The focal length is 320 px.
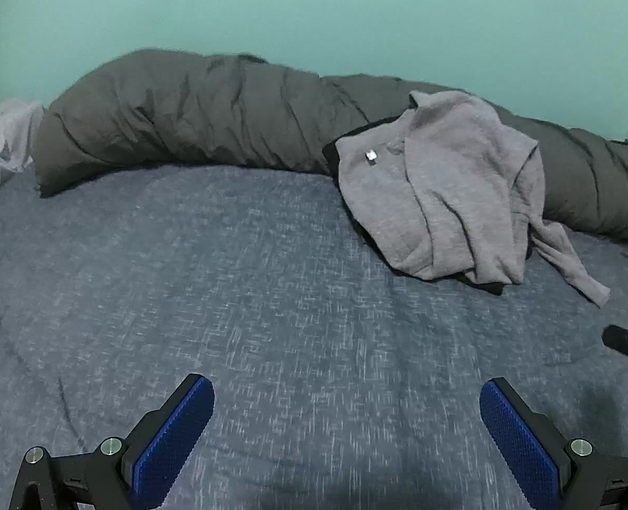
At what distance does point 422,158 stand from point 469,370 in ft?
1.122

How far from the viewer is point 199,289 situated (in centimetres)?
37.0

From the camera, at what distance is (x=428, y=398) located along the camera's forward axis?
28.7 cm

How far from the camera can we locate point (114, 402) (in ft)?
0.822

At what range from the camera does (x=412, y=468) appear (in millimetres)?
230

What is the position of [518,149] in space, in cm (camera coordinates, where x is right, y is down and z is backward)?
(36.5, -20.1, -47.2)

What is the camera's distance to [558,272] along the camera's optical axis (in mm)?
452

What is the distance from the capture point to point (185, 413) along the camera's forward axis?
0.087m

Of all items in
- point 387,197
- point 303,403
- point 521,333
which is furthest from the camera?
point 387,197

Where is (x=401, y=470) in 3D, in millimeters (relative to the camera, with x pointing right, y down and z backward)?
(74, 192, -229)

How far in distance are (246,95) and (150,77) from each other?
0.699ft

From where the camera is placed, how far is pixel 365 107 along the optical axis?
580 mm

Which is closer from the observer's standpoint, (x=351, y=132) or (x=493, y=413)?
(x=493, y=413)

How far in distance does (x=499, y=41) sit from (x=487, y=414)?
0.938 m

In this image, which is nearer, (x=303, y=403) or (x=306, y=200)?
(x=303, y=403)

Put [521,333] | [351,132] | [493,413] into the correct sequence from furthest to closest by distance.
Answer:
[351,132]
[521,333]
[493,413]

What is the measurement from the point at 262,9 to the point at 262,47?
0.115 m

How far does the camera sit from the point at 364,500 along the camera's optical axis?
0.208m

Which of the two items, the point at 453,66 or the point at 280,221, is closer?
the point at 280,221

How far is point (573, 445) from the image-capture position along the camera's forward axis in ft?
0.169

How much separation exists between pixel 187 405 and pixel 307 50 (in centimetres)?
86.4

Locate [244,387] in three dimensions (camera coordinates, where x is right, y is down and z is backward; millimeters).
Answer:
(-70, 126, -284)

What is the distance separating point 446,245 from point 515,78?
67.7cm
